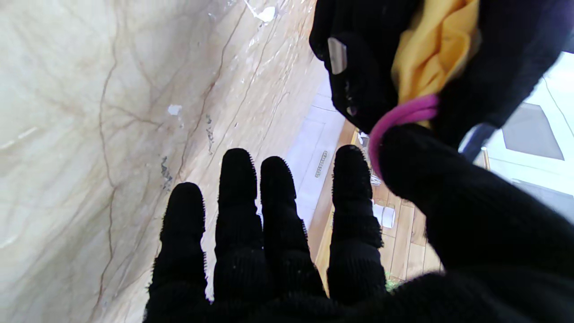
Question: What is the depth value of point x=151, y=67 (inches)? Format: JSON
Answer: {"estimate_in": 5.1}

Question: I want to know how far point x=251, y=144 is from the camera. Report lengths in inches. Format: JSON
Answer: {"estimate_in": 12.9}

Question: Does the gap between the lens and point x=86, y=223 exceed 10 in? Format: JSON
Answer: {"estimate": false}

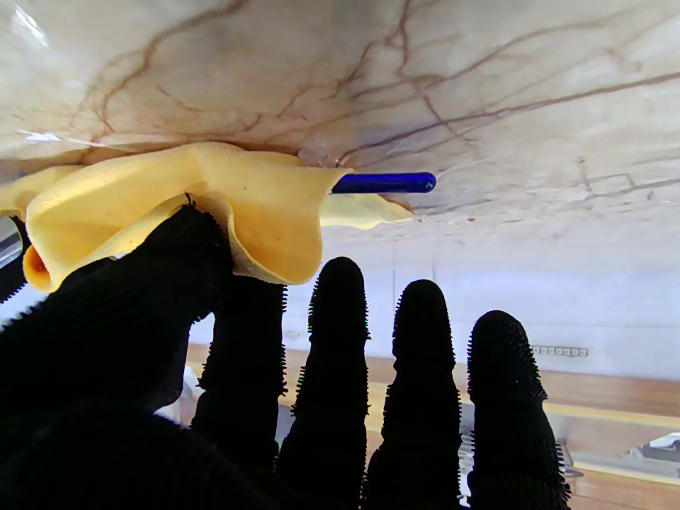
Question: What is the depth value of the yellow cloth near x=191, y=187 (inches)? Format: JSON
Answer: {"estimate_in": 4.1}

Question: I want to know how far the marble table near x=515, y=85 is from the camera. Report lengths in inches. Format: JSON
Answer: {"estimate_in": 3.2}

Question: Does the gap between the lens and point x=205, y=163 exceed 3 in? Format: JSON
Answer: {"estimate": true}

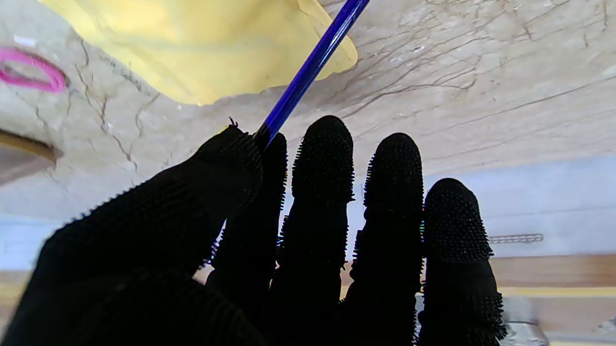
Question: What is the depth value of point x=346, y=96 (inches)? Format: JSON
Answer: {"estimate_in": 9.2}

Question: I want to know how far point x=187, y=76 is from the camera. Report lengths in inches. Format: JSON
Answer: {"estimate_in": 8.1}

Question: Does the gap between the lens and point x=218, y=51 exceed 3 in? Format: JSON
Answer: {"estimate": true}

